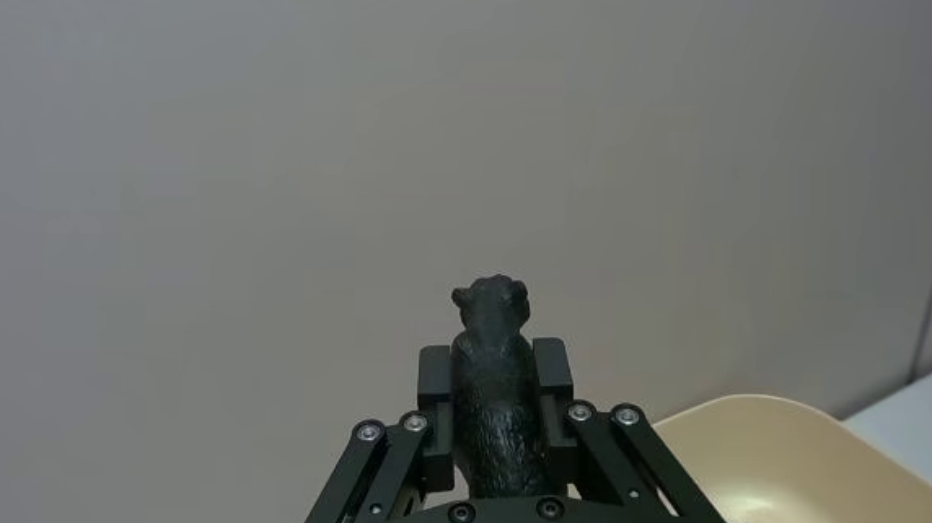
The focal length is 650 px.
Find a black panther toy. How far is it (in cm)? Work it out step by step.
Location: (496, 380)
Edge pixels: (452, 398), (539, 381)
Size in the image = √((539 − 452)² + (398 − 381)²) = 89 px
Real size ≈ 2.3 cm
Depth = focal length × real size ÷ size in the image = 650 × 2.3 ÷ 89 = 16.8 cm
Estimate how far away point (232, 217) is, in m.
0.220
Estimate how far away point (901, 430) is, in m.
0.474
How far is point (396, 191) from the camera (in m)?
0.245
